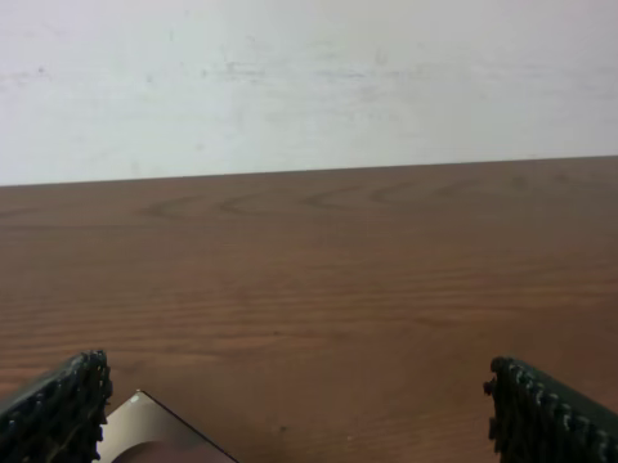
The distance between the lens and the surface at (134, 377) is 30 cm.
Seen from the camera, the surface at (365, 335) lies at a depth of 35 cm.
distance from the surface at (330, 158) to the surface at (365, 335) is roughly 36 cm
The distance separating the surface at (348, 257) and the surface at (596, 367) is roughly 23 cm.
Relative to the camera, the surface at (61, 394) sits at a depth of 8 cm.
